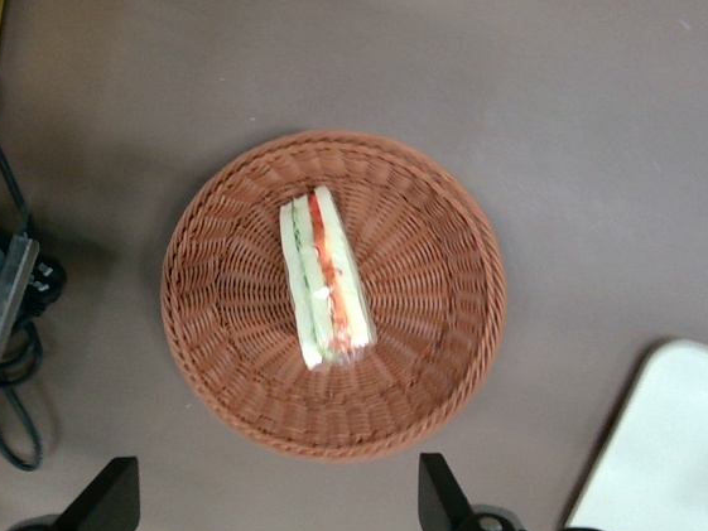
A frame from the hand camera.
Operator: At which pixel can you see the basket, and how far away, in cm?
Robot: [220, 337], 46.0 cm
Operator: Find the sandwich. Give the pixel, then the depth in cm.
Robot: [324, 280], 36.7 cm
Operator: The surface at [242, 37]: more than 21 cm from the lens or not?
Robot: yep
